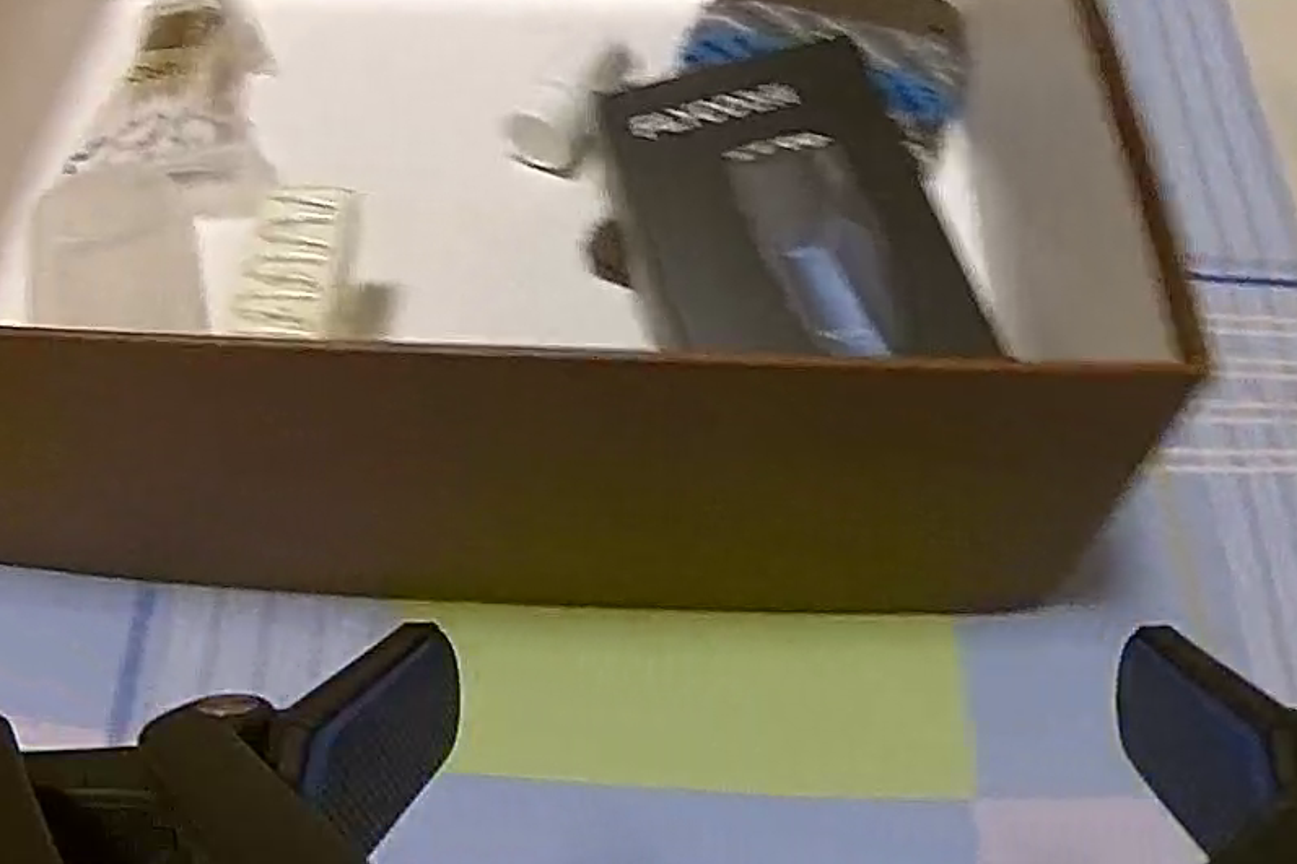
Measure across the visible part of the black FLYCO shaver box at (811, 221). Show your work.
Actual span ≈ 8.2 cm
Endpoints: (628, 265), (925, 194)
Span in the image = √((925 - 628)² + (265 - 194)²) = 305 px
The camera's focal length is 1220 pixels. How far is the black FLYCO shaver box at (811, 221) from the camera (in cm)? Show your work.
Depth = focal length × actual span / span in the image = 1220 × 8.2 / 305 = 32.8 cm
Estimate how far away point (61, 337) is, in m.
0.20
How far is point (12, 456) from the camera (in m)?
0.23
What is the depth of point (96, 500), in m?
0.25
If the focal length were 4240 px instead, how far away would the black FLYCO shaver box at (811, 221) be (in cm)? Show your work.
Depth = focal length × actual span / span in the image = 4240 × 8.2 / 305 = 114.0 cm
